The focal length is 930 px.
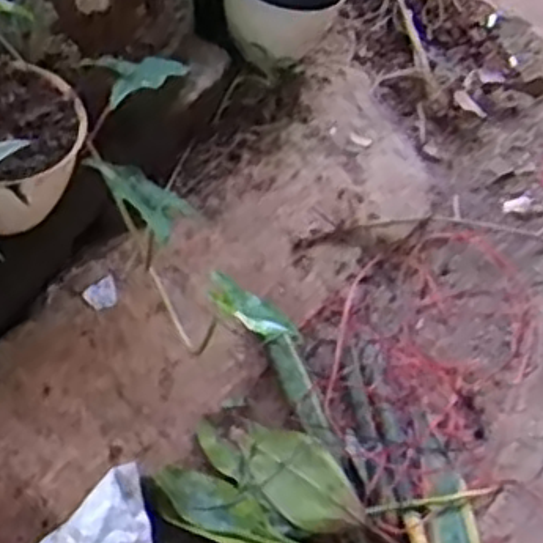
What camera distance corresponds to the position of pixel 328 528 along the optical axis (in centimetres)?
82.0

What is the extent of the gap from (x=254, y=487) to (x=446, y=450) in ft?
0.615

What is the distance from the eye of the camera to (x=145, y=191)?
837mm

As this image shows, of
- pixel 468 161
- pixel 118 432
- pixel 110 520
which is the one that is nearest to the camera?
pixel 110 520

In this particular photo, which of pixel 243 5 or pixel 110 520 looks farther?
pixel 243 5

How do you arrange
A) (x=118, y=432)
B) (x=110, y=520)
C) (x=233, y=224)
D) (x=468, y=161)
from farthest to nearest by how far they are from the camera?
(x=468, y=161)
(x=233, y=224)
(x=118, y=432)
(x=110, y=520)

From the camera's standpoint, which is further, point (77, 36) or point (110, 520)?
point (77, 36)

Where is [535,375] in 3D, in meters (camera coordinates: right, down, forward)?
(0.268, 0.106, 0.949)

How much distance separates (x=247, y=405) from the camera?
2.930 feet

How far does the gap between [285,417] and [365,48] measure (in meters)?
0.536

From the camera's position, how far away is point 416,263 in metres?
1.031

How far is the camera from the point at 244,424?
87.8 cm

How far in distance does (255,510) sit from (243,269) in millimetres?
251

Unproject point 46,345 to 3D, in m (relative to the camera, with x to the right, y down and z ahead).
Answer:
(-0.211, 0.070, 0.864)

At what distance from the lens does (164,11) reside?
0.937m

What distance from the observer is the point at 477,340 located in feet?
3.248

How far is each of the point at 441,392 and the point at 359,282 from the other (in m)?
0.145

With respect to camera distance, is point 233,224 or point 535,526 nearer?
point 535,526

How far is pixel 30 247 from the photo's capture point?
873 mm

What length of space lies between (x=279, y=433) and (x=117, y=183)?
0.903 ft

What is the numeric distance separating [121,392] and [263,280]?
19.0cm

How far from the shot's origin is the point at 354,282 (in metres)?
0.985

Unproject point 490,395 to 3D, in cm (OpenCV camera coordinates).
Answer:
(22.1, 12.6, 94.2)
